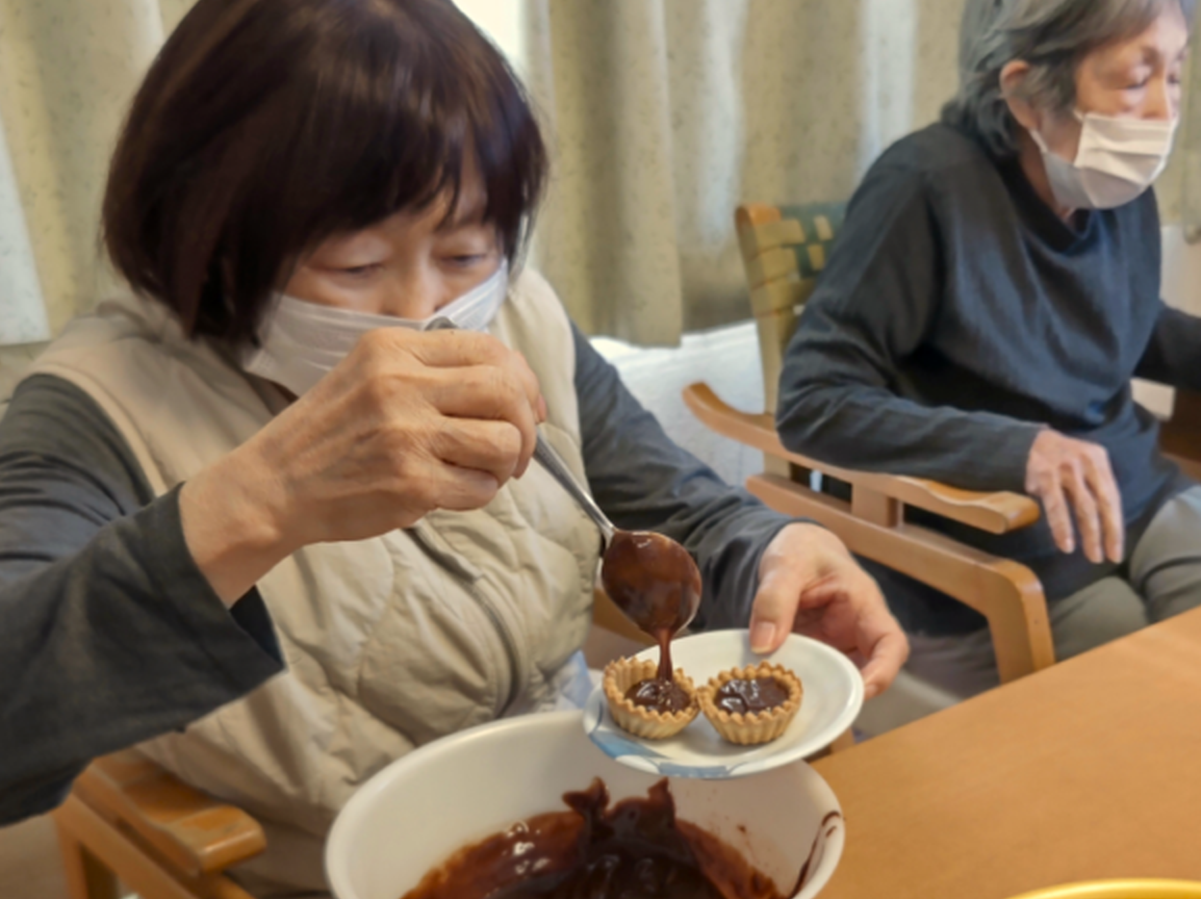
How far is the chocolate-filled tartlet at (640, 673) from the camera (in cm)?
78.0
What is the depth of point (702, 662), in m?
0.777
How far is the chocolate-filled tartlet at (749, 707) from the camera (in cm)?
78.9
